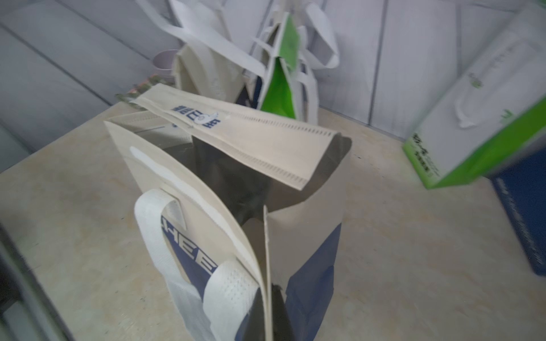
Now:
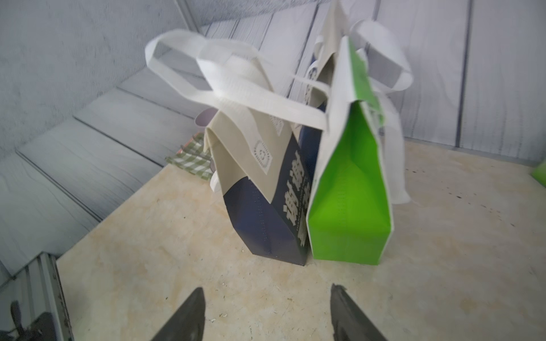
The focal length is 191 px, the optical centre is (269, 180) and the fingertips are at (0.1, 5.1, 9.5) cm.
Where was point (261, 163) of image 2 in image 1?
[216, 96]
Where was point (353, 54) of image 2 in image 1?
[289, 25]
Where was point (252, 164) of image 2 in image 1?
[209, 94]
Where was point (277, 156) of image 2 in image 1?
[230, 96]
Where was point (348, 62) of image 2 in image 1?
[282, 30]
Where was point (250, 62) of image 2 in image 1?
[213, 13]
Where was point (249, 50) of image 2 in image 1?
[214, 3]
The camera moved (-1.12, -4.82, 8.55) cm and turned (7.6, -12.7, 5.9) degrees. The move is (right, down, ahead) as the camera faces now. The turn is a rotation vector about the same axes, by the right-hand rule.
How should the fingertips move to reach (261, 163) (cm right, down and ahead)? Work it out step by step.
In image 1: (216, 96)
Lens distortion: small, but non-square pixels can throw off triangulation
Depth by eye ~ 19.1 cm
Right of the camera = (x - centre x) * depth / focal length = (261 - 269) * 19.1 / 191 = -0.8 cm
Down from the camera = (y - centre y) * depth / focal length = (163 - 180) * 19.1 / 191 = -1.7 cm
Offset = (right, down, depth) - fingertips = (-0.8, -1.7, 19.1) - (0.1, 5.1, 9.5) = (-0.9, -6.8, 9.6) cm
If I closed now, would that point be between the fingertips? no
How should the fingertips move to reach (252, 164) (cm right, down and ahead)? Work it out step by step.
In image 1: (209, 94)
Lens distortion: small, but non-square pixels can throw off triangulation
Depth by eye ~ 17.9 cm
Right of the camera = (x - centre x) * depth / focal length = (252 - 269) * 17.9 / 191 = -1.6 cm
Down from the camera = (y - centre y) * depth / focal length = (164 - 180) * 17.9 / 191 = -1.5 cm
Offset = (right, down, depth) - fingertips = (-1.6, -1.5, 17.9) - (0.1, 5.1, 9.5) = (-1.7, -6.6, 8.4) cm
If I closed now, would that point be between the fingertips? no
